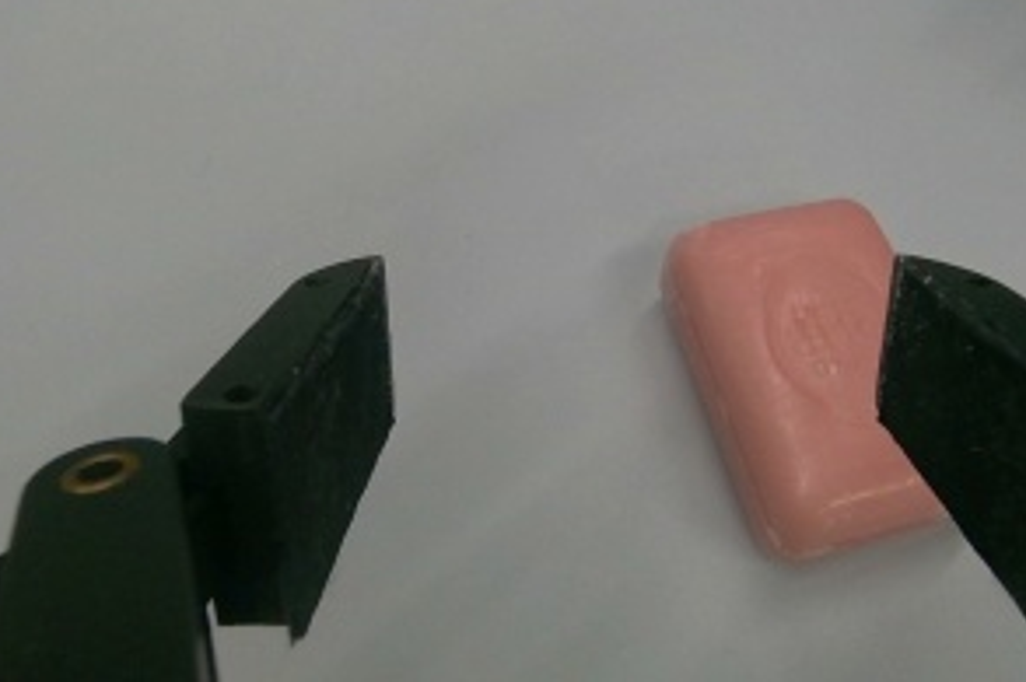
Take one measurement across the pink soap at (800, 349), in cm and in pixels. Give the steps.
Real size ≈ 7.5 cm
Edge pixels: (760, 215), (859, 540)
Apparent size = √((859 - 760)² + (540 - 215)²) = 340 px
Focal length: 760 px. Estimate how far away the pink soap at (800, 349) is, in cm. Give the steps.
Distance = focal length · real size / apparent size = 760 · 7.5 / 340 = 16.8 cm
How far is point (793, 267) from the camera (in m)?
0.17
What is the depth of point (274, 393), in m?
0.07
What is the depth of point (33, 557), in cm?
5.6
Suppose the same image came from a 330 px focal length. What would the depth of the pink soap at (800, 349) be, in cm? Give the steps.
Distance = focal length · real size / apparent size = 330 · 7.5 / 340 = 7.3 cm
